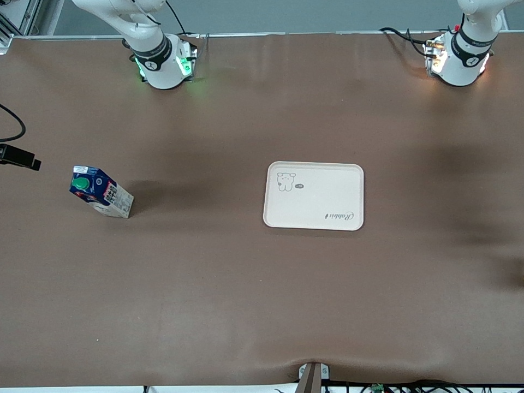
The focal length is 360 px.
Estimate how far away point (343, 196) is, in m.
1.13
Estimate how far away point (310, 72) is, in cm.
128.1
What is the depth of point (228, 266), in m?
1.06
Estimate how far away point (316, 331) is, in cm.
99.4
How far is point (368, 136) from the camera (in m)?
1.20
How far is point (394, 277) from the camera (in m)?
1.04
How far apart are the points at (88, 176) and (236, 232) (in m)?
0.42
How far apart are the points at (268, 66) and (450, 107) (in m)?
0.66
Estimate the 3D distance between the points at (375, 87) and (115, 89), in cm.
92.4
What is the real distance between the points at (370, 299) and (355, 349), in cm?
13.8
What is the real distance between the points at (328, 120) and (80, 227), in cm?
86.0
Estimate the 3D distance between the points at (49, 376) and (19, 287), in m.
0.27
